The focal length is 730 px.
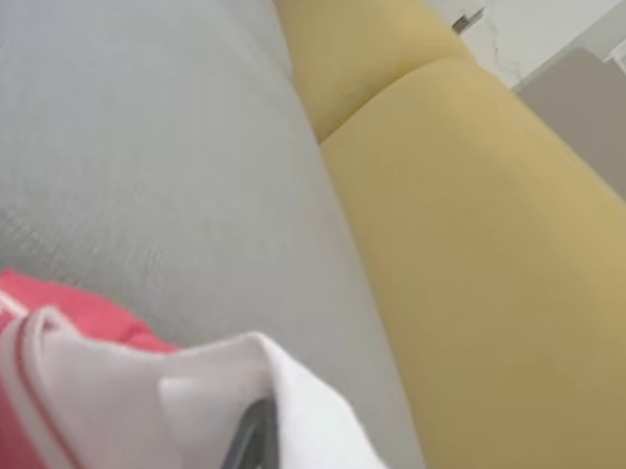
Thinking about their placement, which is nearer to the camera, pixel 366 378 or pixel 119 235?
pixel 119 235

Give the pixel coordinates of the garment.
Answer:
(108, 416)

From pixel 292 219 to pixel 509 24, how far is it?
1.561m

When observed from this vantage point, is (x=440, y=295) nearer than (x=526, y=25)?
Yes

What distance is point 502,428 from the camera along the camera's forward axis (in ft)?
2.463

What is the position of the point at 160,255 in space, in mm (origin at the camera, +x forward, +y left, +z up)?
(505, 106, -15)

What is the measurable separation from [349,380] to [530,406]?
0.778 feet

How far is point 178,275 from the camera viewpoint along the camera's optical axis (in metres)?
0.505

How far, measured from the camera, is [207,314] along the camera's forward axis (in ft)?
1.680

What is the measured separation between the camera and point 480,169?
3.724 feet

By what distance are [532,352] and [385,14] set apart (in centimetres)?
120.5

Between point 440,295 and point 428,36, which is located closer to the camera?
point 440,295

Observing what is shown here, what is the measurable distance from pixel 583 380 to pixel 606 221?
266 mm

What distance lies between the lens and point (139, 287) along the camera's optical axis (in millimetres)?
475

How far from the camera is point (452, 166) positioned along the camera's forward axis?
1.190 meters

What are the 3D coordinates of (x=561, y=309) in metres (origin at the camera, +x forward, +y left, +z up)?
(0.824, -0.281, -0.087)

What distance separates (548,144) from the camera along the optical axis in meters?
1.155

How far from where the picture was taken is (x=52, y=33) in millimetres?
632
